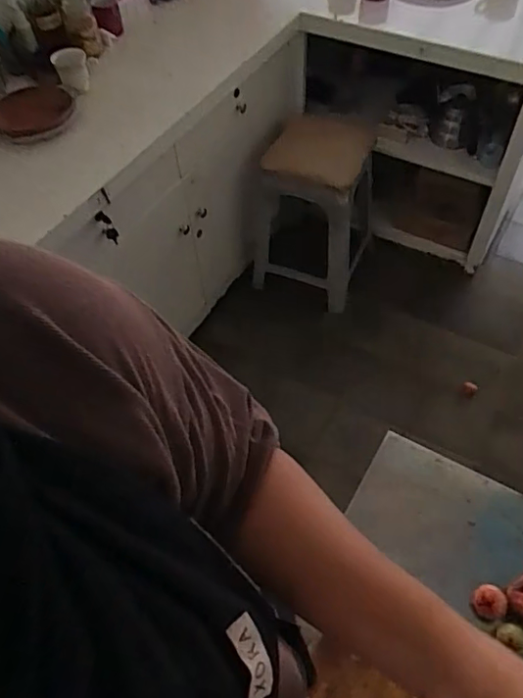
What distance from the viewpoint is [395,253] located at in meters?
2.020

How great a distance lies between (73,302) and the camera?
25.2 cm

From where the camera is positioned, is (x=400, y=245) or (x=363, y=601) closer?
(x=363, y=601)

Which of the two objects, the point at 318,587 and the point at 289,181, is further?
the point at 289,181

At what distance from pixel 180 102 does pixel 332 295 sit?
756 mm

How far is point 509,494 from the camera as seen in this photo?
73.0 cm

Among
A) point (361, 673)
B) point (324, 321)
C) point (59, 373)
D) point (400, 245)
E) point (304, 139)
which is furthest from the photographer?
point (400, 245)

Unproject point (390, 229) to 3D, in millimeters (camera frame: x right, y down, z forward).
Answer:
(468, -433, 2014)

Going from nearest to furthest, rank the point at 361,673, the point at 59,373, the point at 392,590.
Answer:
the point at 59,373
the point at 392,590
the point at 361,673

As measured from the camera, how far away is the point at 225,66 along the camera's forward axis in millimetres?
1411

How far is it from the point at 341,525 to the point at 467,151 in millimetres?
1568

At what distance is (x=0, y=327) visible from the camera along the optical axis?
0.724 ft

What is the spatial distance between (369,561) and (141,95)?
148.8 cm

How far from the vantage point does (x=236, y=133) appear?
5.153ft

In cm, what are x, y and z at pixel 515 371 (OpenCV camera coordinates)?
(78.1, 6.8, 170.2)

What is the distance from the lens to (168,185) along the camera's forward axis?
1355mm

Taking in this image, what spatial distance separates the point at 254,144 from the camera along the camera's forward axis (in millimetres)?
1702

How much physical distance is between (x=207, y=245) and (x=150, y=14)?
62.7 centimetres

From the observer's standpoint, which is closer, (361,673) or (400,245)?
(361,673)

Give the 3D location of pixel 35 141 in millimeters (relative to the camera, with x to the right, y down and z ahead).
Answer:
(-489, -449, 1199)

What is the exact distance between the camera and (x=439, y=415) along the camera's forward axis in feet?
5.463

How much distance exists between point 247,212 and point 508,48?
967 mm

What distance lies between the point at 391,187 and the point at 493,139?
386mm
